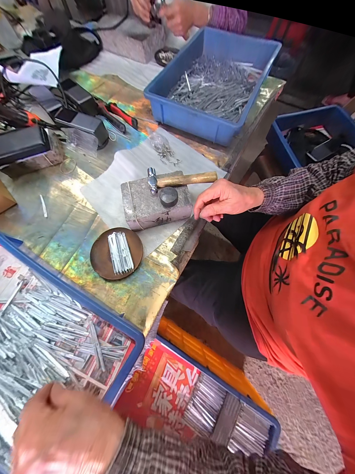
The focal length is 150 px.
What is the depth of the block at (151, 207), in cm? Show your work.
Edge pixels: (123, 208), (189, 193)
Physical size across the view ≈ 16.2 cm
Size in the image = √((189 − 123)² + (208 − 193)²) = 68 px
Depth = focal length × physical size ÷ size in the image = 150 × 16.2 ÷ 68 = 35.7 cm
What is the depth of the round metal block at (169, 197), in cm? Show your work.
Edge pixels: (168, 186), (168, 208)
Physical size across the view ≈ 4.6 cm
Size in the image = 208 − 186 = 22 px
Depth = focal length × physical size ÷ size in the image = 150 × 4.6 ÷ 22 = 31.4 cm
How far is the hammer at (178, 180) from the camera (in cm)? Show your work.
Edge pixels: (147, 179), (217, 179)
Physical size across the view ≈ 15.7 cm
Size in the image = 217 − 147 = 70 px
Depth = focal length × physical size ÷ size in the image = 150 × 15.7 ÷ 70 = 33.6 cm
